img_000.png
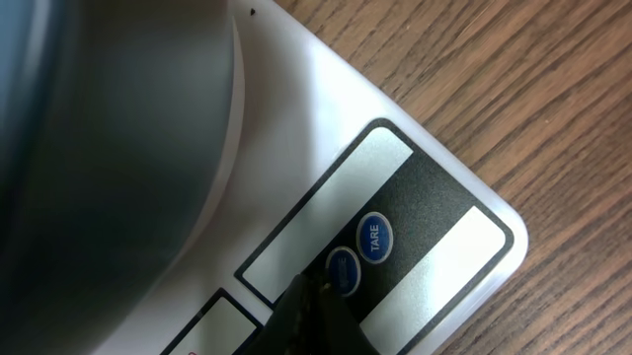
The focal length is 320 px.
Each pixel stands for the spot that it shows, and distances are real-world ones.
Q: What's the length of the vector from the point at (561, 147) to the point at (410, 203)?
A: About 58 mm.
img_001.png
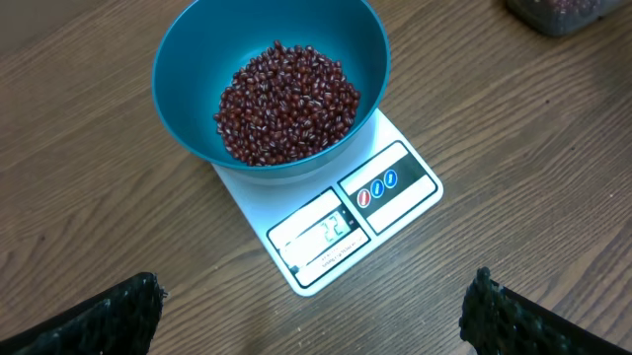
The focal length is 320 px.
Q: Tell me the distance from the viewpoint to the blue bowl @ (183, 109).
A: About 243 mm.
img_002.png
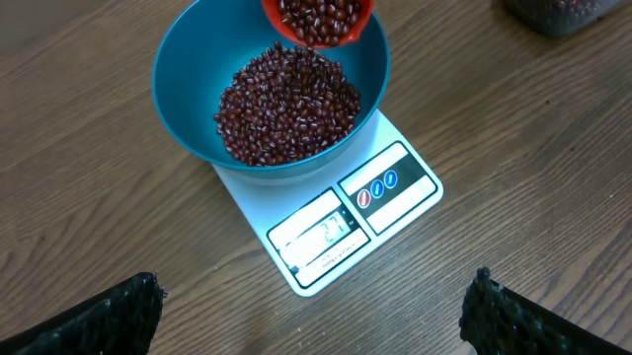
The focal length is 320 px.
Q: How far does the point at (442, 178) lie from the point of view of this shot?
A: About 289 mm.
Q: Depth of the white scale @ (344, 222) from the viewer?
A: About 265 mm.
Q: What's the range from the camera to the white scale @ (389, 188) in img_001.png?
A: About 270 mm.
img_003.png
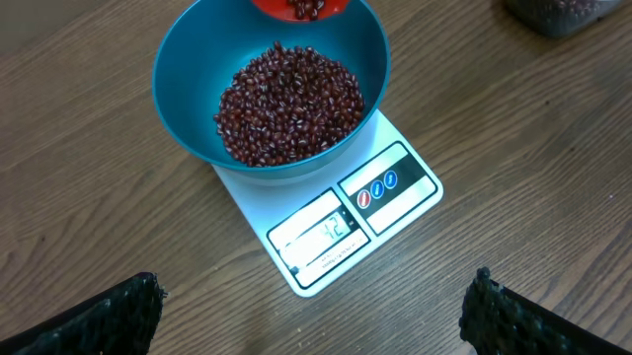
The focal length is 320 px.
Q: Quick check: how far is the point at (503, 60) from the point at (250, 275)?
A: About 326 mm.
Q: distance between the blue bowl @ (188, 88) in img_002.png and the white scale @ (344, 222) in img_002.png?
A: About 167 mm.
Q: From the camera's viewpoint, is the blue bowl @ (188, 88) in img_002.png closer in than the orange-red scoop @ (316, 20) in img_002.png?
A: No.
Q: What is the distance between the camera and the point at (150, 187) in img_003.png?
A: About 310 mm.
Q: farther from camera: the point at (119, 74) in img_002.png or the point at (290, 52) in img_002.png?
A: The point at (119, 74) in img_002.png.
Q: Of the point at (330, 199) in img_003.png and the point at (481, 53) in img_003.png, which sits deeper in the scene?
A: The point at (481, 53) in img_003.png.
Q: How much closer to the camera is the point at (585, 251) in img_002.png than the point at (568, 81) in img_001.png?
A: 52 mm.
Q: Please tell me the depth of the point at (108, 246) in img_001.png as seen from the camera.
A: About 292 mm.
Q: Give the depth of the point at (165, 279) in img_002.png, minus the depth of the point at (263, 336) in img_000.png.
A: 218 mm.
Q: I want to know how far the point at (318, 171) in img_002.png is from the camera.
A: About 276 mm.
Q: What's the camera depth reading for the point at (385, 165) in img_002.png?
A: About 276 mm.
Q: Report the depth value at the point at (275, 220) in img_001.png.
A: About 266 mm.
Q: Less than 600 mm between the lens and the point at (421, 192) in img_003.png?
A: Yes.
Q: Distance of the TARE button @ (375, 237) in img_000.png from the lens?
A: About 97 mm.
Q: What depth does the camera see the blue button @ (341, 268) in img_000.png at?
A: About 98 mm.
